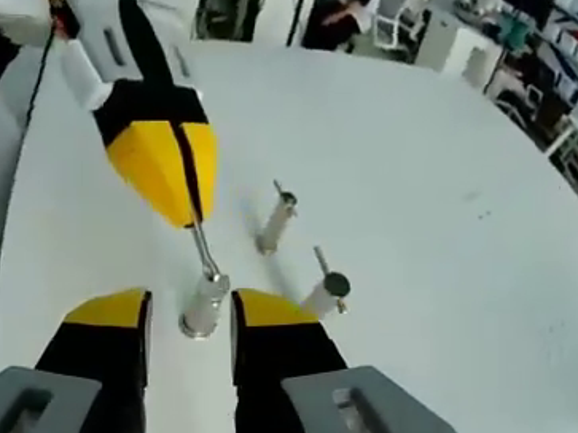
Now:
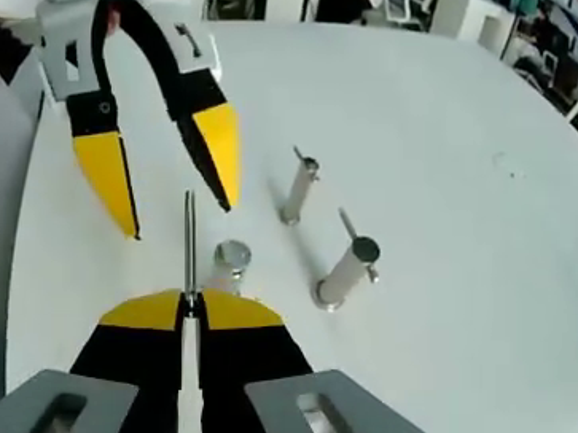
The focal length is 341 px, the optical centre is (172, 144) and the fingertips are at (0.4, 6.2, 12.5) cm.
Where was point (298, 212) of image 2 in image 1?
[275, 243]
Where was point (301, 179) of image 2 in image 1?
[279, 212]
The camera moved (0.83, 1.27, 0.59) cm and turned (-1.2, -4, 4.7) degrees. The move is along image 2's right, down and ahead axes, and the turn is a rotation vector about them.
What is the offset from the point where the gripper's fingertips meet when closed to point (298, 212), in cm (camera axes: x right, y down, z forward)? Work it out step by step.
Same point in image 1: (275, 243)
Lens distortion: too large to triangulate
Estimated depth ≈ 24.8 cm
Right of the camera ≈ 9.8 cm
Down from the camera ≈ 5.3 cm
Offset = (right, down, depth) - fingertips = (9.8, 5.3, 24.8) - (0.4, 6.2, 12.5) = (9.4, -0.9, 12.3) cm
Is that point where the fingertips would close? no
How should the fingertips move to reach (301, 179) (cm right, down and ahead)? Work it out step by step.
Same point in image 1: (279, 212)
Lens distortion: too large to triangulate
Estimated depth ≈ 22.6 cm
Right of the camera ≈ 9.0 cm
Down from the camera ≈ 2.4 cm
Offset = (right, down, depth) - fingertips = (9.0, 2.4, 22.6) - (0.4, 6.2, 12.5) = (8.6, -3.8, 10.1) cm
Is that point where the fingertips would close? no
